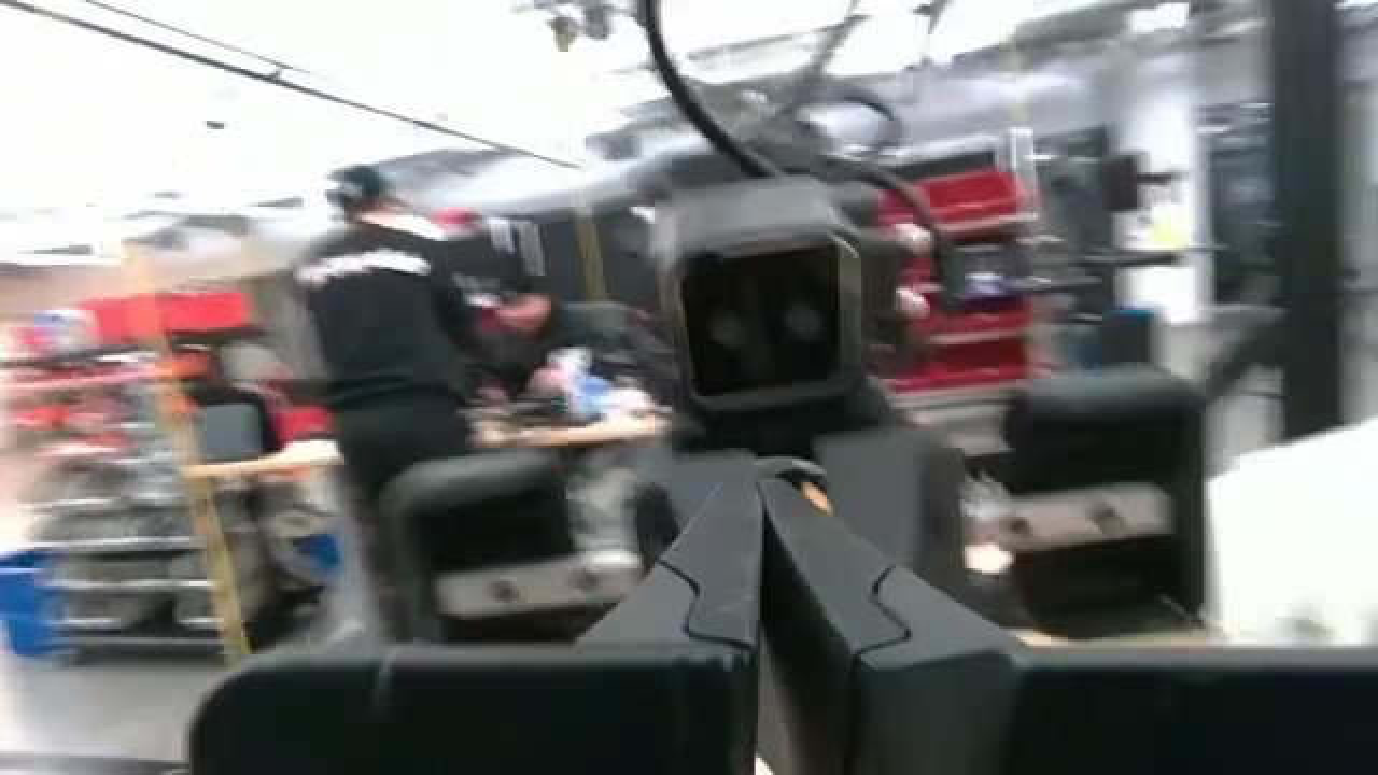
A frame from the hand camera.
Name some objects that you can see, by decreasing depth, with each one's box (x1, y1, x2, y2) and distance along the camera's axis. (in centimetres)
red tool cabinet: [881, 170, 1034, 396]; 404.6 cm
red storage bin: [915, 297, 1034, 336]; 399.9 cm
red storage bin: [878, 168, 1021, 228]; 396.0 cm
blue plastic bin: [297, 532, 342, 577]; 315.9 cm
metal storage rack: [34, 353, 269, 652]; 262.2 cm
red storage bin: [159, 291, 252, 334]; 258.8 cm
red storage bin: [82, 299, 138, 344]; 252.0 cm
red storage bin: [276, 407, 332, 441]; 249.8 cm

